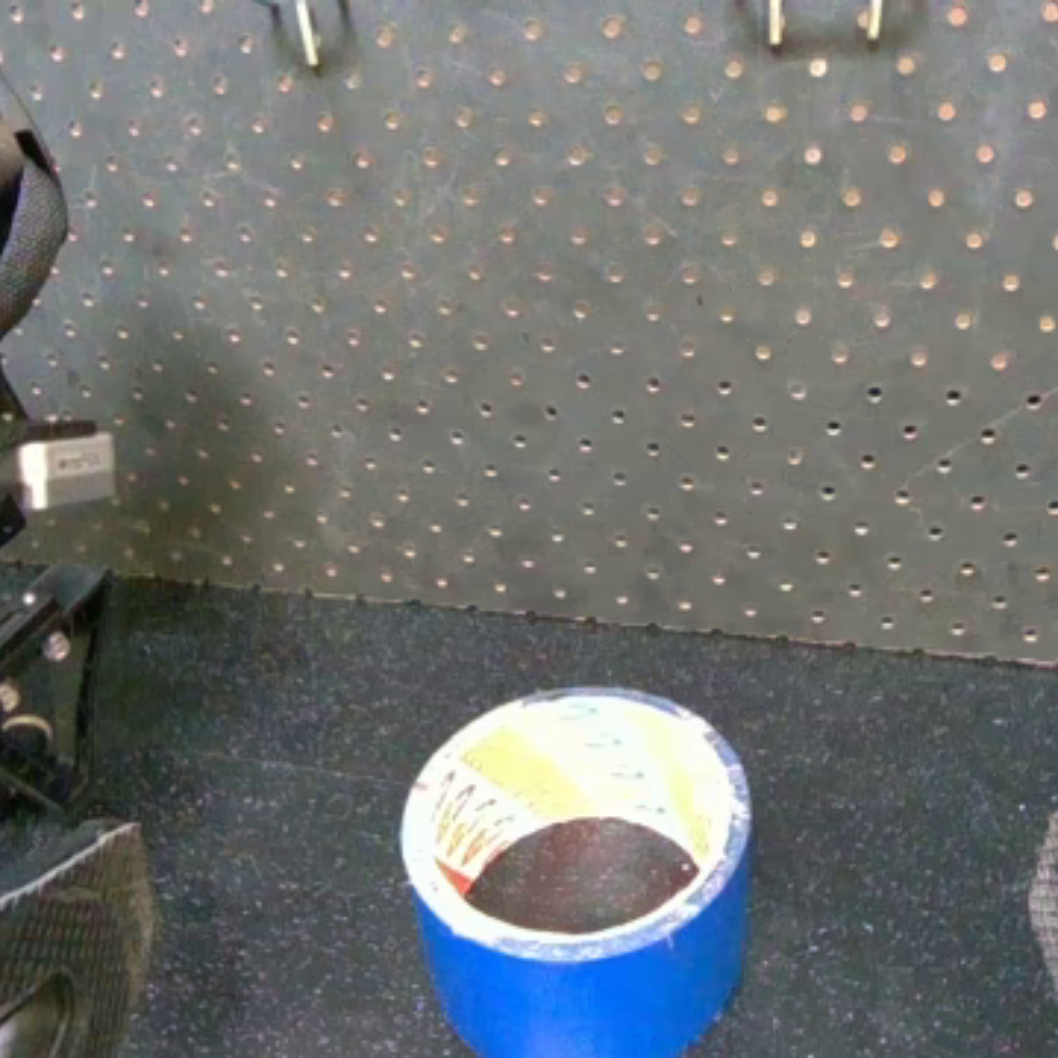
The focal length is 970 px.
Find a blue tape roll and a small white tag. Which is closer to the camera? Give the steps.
Blue tape roll: at (577, 971), depth ≈ 21.0 cm
Small white tag: at (66, 465), depth ≈ 33.3 cm
Comparison: 21.0 < 33.3
Closer: blue tape roll
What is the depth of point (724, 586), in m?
0.377
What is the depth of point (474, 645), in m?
0.392
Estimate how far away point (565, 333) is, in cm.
34.7
